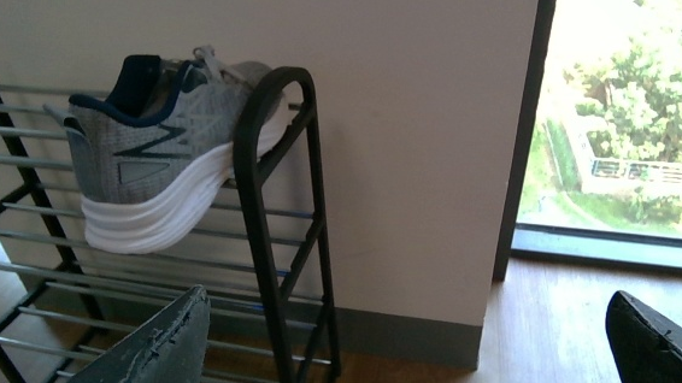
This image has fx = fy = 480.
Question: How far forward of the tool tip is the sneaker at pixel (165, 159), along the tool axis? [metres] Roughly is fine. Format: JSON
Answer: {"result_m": 0.26}

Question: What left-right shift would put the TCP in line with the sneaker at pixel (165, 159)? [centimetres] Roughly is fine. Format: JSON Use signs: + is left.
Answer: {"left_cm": 17}

